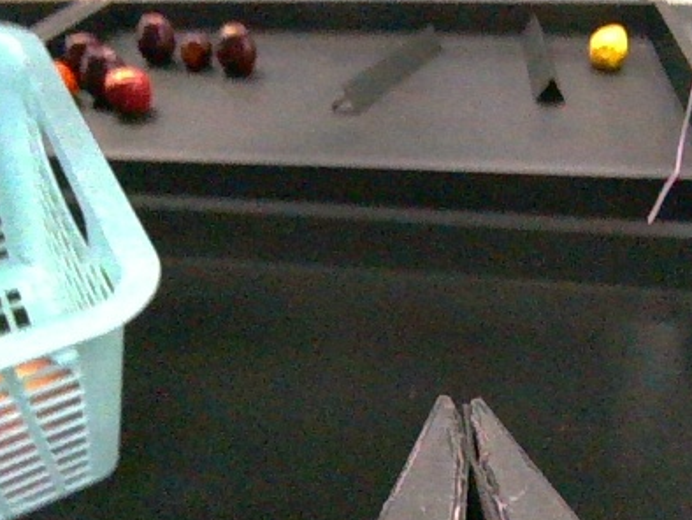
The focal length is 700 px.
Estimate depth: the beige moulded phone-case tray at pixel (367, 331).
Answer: This photo doesn't show any beige moulded phone-case tray.
